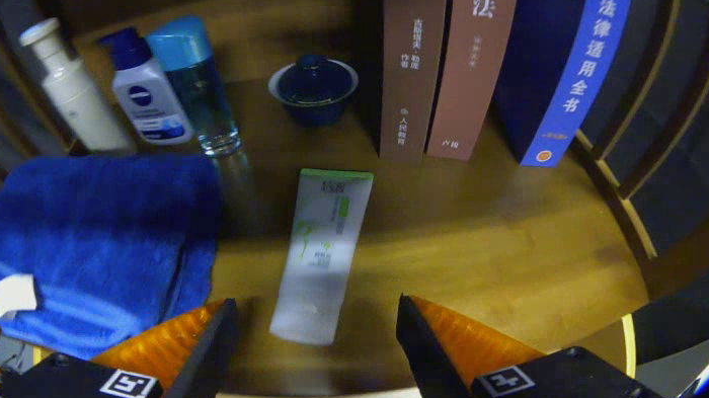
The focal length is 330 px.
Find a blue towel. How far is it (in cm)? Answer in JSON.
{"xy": [99, 247], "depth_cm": 15.7}
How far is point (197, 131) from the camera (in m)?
0.26
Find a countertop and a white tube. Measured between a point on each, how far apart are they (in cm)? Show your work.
Countertop: at (515, 251), depth: about 19.9 cm
White tube: at (322, 256), depth: about 21.5 cm
Gap across the image: about 13.5 cm
Depth gap = 21.5 - 19.9 = 1.6 cm
Distance = sqrt(gap across the image^2 + depth gap^2) = sqrt(13.5^2 + 1.6^2) = 13.6 cm
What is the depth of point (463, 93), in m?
0.21
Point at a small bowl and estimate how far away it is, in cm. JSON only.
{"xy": [313, 88], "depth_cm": 26.2}
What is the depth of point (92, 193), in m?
0.18
